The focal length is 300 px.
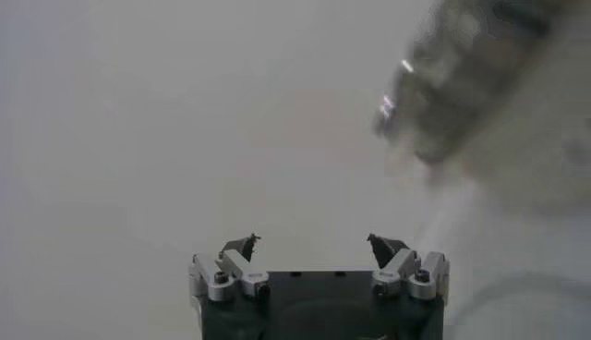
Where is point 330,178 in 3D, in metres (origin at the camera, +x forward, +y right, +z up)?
(0.591, 0.064, -0.015)

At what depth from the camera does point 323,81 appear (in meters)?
0.59

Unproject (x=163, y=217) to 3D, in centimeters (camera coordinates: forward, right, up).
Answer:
(58.1, -25.6, -8.9)

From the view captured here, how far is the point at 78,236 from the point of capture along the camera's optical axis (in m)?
0.58

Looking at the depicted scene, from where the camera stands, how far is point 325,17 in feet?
1.97

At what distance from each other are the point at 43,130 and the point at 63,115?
0.151 feet

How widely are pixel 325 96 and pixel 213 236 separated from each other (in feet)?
1.13

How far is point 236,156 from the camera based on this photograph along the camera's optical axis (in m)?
0.59

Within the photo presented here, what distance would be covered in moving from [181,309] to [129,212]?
214mm

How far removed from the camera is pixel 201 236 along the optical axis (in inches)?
22.75

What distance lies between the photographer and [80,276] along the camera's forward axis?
0.58 m

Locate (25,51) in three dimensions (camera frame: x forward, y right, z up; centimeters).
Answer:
(58.5, -52.8, 23.3)

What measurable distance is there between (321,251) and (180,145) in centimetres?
34.1

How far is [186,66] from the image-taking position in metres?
0.59

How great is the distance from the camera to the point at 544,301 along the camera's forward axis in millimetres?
288

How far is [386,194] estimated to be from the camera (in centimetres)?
59.8

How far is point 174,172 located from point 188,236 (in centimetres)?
12.7

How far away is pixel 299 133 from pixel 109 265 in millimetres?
449
